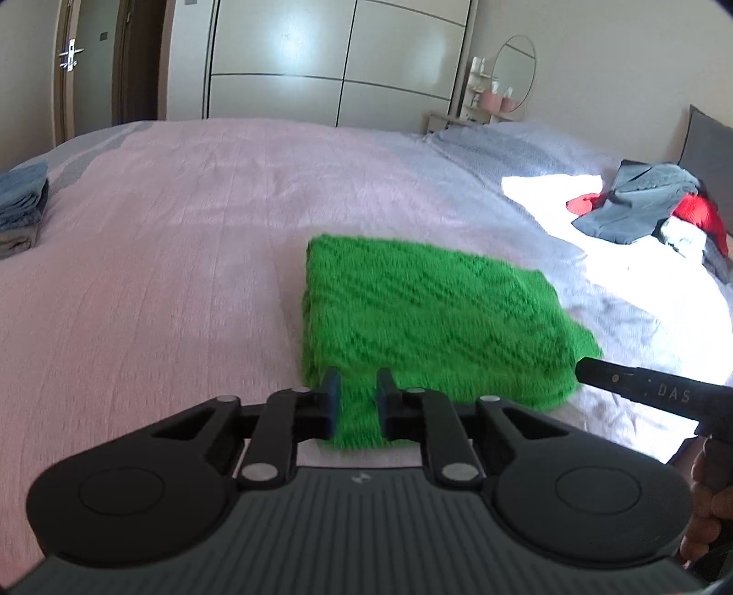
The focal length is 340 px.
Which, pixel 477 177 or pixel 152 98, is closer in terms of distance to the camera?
pixel 477 177

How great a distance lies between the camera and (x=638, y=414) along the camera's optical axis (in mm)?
260

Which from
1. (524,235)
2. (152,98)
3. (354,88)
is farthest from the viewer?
(152,98)

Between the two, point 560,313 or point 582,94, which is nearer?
point 560,313

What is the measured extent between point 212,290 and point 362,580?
1.103 ft

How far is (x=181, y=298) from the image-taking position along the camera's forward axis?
30.9 cm

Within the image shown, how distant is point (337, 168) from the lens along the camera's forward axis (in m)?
0.77

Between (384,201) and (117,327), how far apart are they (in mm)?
514

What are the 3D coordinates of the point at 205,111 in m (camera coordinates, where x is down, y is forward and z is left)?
(-1.138, 1.797, 0.990)

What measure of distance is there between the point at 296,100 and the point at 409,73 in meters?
0.82

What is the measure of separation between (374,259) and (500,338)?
0.14 meters

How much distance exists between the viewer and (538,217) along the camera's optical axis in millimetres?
773

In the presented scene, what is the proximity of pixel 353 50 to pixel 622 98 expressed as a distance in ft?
5.43

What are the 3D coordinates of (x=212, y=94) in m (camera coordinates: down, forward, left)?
(-1.242, 1.751, 0.932)

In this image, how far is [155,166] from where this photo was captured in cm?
64.3

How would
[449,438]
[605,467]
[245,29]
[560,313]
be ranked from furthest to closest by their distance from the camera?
[245,29] → [560,313] → [449,438] → [605,467]

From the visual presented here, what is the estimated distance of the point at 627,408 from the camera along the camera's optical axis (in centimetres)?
26.6

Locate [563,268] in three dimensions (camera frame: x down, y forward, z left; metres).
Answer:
(-0.035, 0.491, -0.336)

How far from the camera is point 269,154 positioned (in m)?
0.79

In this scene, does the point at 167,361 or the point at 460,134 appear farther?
the point at 460,134

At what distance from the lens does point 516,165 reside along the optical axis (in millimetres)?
1012

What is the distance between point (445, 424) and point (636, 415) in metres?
0.35

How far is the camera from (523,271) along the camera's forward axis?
373 millimetres
